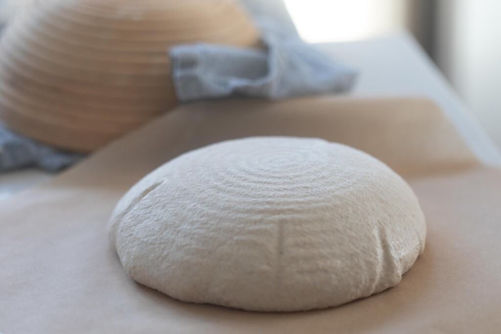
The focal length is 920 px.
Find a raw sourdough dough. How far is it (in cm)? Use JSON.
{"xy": [269, 225], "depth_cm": 62.0}
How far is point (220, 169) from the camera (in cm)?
67.6
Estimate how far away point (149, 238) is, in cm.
64.4
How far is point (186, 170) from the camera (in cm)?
68.9
